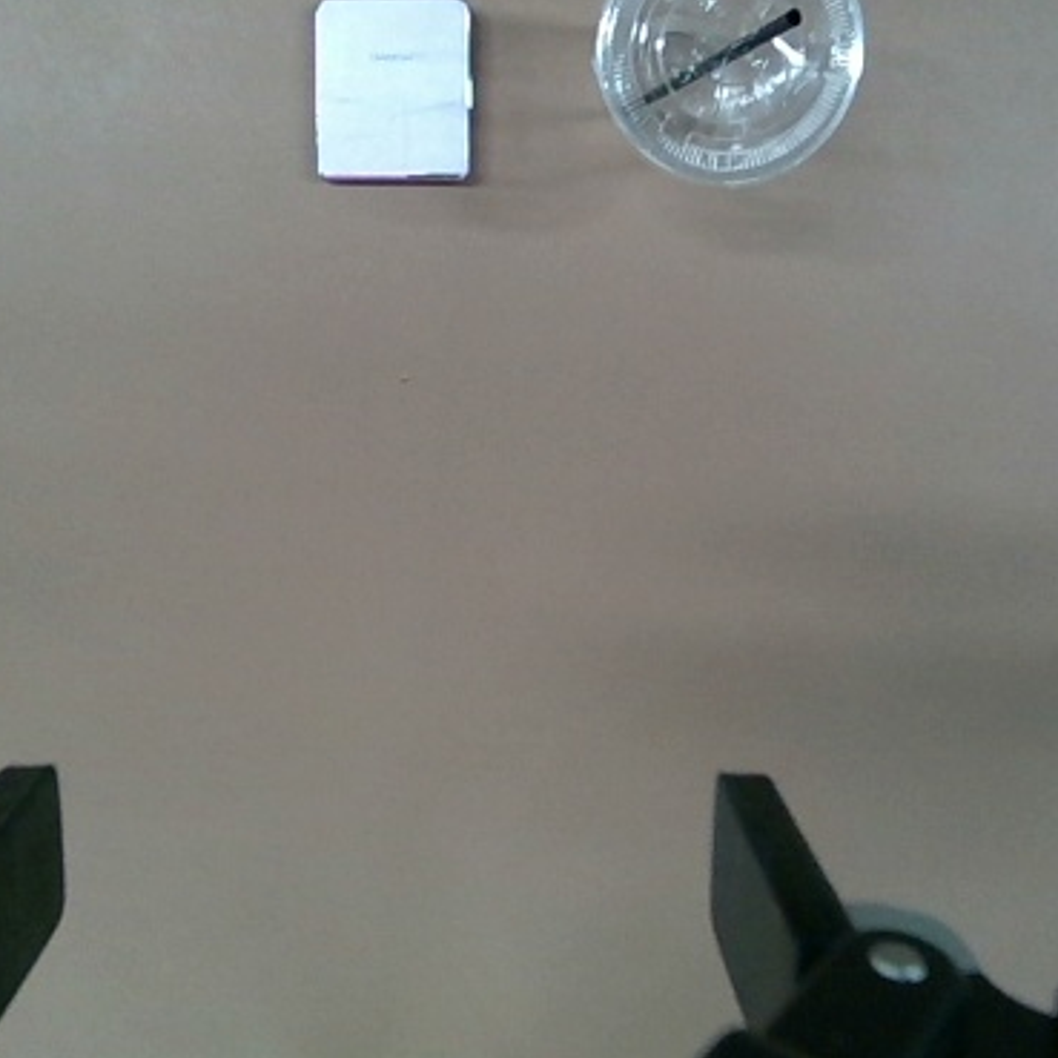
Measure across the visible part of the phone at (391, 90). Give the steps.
Real size ≈ 7.8 cm
Endpoints: (313, 90), (474, 90)
Size in pixels = 474 − 313 = 161 px
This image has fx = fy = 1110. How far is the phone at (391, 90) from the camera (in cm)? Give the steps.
Depth = focal length × real size ÷ size in pixels = 1110 × 7.8 ÷ 161 = 53.8 cm
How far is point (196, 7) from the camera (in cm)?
55.0
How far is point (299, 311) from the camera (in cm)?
57.3
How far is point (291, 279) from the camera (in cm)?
57.0
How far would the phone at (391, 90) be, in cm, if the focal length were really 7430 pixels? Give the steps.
Depth = focal length × real size ÷ size in pixels = 7430 × 7.8 ÷ 161 = 360.0 cm
